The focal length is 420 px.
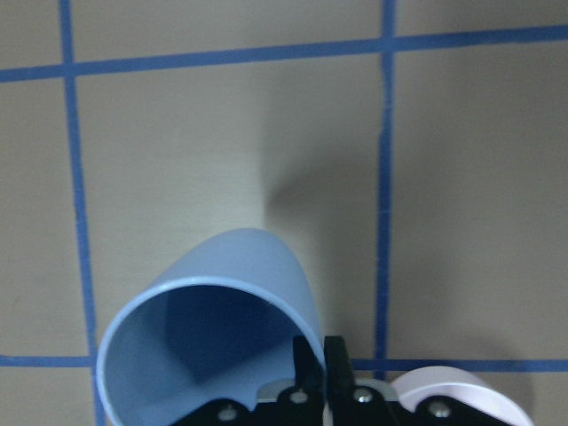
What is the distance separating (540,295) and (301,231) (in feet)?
0.64

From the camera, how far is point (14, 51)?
33.5cm

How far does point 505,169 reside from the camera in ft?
1.03

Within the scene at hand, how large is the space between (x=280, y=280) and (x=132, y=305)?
0.06 metres

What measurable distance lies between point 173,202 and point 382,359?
0.719 ft

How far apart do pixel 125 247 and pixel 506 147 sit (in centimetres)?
31.7

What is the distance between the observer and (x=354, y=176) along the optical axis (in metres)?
0.33

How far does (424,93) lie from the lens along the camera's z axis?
309mm

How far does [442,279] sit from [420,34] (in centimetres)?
18.8

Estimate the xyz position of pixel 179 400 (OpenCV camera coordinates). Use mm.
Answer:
(-51, 87, 191)

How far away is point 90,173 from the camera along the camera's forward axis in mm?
348

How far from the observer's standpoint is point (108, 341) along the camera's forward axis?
0.16 meters

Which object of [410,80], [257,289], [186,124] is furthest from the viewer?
[186,124]

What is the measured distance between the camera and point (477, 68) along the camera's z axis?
302 millimetres

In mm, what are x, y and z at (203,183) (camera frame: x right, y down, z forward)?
(-72, -24, 340)

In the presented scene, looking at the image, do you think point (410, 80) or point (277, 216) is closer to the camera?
point (410, 80)

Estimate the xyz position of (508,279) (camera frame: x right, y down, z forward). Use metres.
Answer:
(0.171, 0.053, 0.328)

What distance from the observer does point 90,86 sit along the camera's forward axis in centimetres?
33.4

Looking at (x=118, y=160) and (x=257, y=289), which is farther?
(x=118, y=160)

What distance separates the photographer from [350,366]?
14.4cm

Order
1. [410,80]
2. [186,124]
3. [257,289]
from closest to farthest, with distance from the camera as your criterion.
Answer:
[257,289] < [410,80] < [186,124]

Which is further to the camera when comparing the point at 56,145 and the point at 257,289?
the point at 56,145

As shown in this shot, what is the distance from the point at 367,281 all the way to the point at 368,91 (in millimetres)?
150
